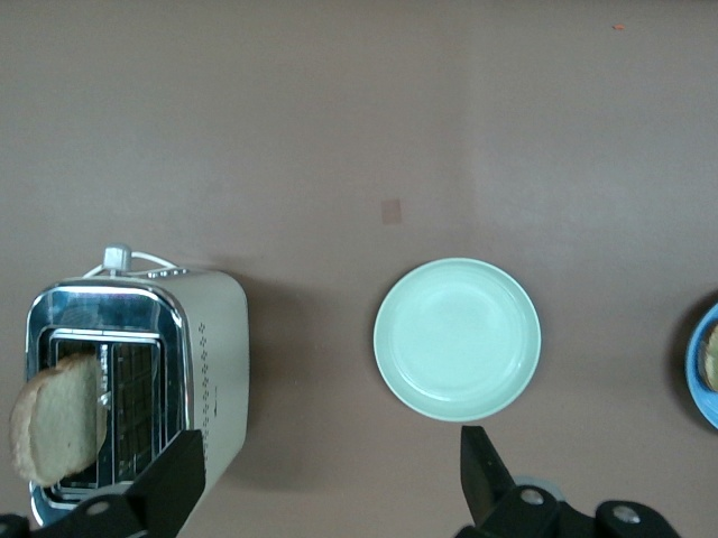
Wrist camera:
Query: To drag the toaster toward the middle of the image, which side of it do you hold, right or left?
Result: right
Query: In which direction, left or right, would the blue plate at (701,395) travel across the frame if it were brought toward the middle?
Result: left
